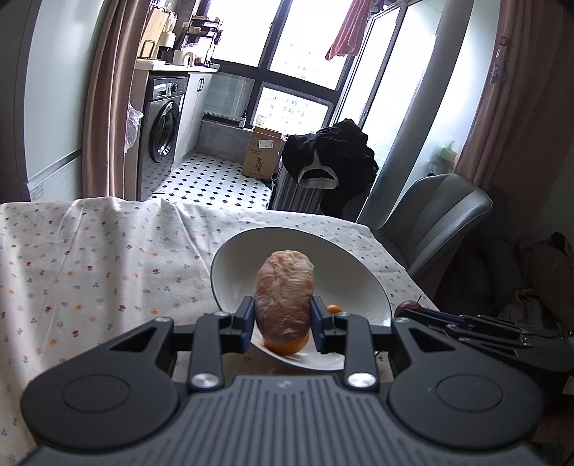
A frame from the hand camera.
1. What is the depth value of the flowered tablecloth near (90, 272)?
Maybe 232 millimeters.
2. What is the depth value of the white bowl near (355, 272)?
Maybe 338 millimeters.
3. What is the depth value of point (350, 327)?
Maybe 90 millimeters.
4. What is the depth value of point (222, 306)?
Maybe 220 millimeters.
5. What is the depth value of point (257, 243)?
Maybe 325 millimeters.
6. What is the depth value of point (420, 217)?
Maybe 1090 millimeters.
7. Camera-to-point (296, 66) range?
About 2203 millimeters from the camera.
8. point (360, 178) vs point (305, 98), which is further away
Point (305, 98) is further away.
